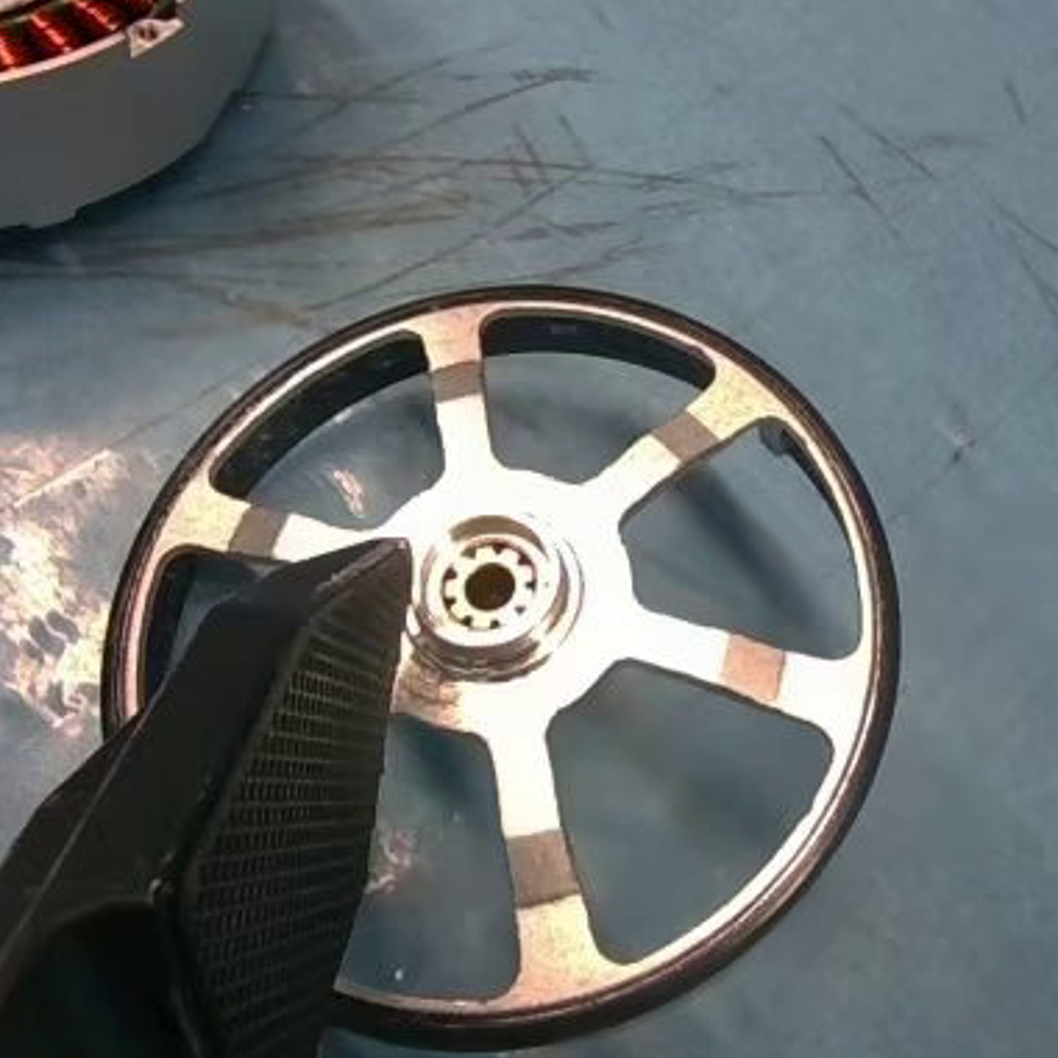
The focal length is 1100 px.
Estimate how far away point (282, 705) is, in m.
0.070
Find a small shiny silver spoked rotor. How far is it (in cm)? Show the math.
Position in the image: (527, 608)
Endpoints: (298, 361), (754, 937)
Apparent span = sqrt((754 - 298)**2 + (937 - 361)**2) = 735 px
Physical span ~ 8.0 cm
Distance = focal length * physical span / apparent span = 1100 * 8.0 / 735 = 12.0 cm
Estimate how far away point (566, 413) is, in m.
0.160
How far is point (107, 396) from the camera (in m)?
0.142
